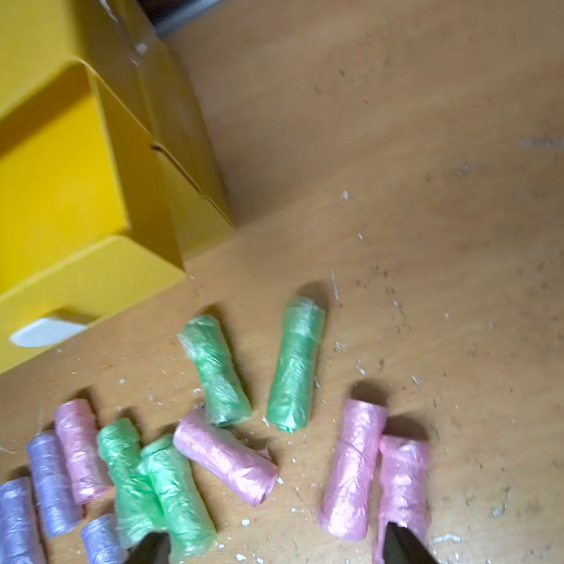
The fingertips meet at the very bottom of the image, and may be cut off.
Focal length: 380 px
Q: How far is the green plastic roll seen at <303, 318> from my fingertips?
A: About 0.262 metres
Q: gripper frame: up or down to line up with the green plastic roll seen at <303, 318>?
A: Down
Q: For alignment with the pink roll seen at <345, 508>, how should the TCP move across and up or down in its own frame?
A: 0.061 metres to the right; 0.166 metres down
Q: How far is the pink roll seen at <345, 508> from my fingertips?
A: About 0.235 metres
